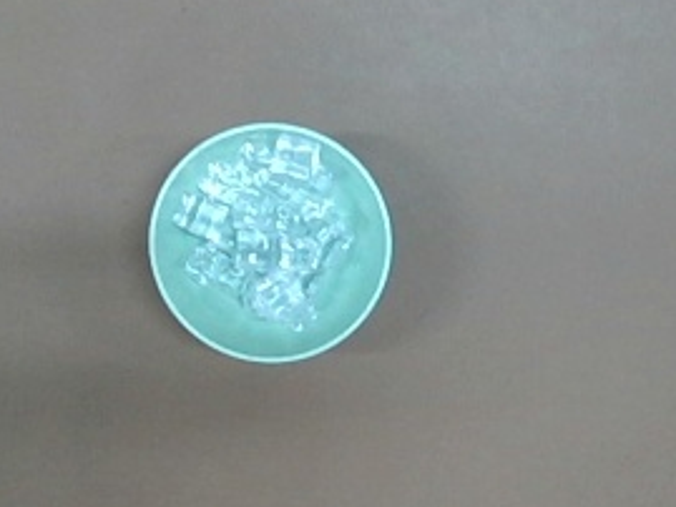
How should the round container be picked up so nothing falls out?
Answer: Grip it by the rim or sides and keep it level while lifting.
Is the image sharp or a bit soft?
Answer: A bit soft and grainy
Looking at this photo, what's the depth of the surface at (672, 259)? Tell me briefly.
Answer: The camera is separated from the surface at (672, 259) by 594 millimetres.
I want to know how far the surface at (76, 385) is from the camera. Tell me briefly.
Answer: From the lens, the surface at (76, 385) is about 610 millimetres away.
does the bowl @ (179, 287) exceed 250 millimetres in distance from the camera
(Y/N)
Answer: Y.
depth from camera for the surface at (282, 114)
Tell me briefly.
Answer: The camera sees the surface at (282, 114) at a depth of 585 millimetres.
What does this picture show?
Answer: A light green bowl holding clear, ice-like pieces sits on a plain brownish-grey surface, seen from above.
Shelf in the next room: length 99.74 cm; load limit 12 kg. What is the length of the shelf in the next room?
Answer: 99.74 cm
